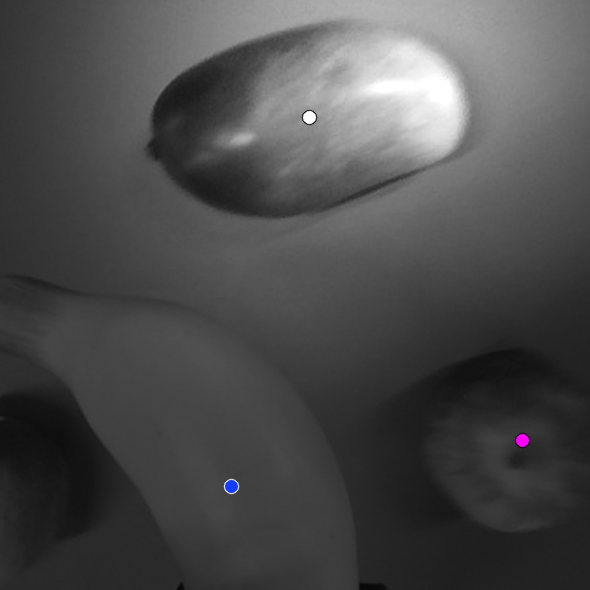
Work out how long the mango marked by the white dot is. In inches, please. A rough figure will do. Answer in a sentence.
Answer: The longest visible dimension of the mango marked by the white dot is 5 in.
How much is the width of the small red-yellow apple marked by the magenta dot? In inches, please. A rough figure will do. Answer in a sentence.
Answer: To grasp the small red-yellow apple marked by the magenta dot, the gripper must open about 3 in.
